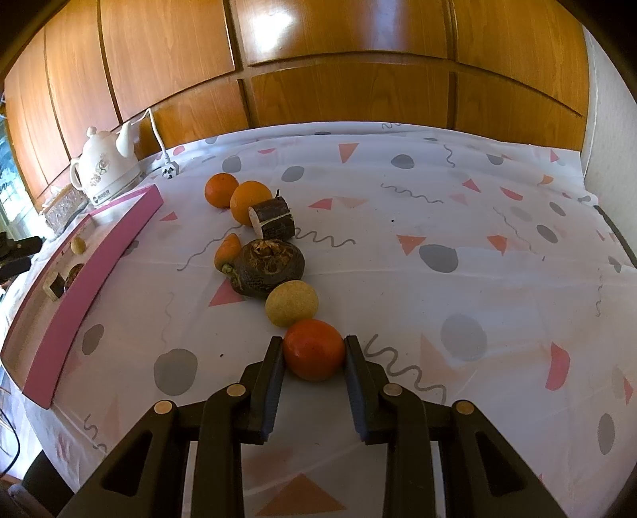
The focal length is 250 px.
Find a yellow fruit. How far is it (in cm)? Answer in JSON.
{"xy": [293, 301], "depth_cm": 12.5}
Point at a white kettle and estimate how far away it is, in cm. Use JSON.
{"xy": [116, 169], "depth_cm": 34.7}
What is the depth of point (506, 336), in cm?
10.8
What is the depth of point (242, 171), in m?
0.30
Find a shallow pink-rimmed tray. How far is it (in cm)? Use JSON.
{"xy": [111, 220], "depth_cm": 28.6}
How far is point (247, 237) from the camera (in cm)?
20.0
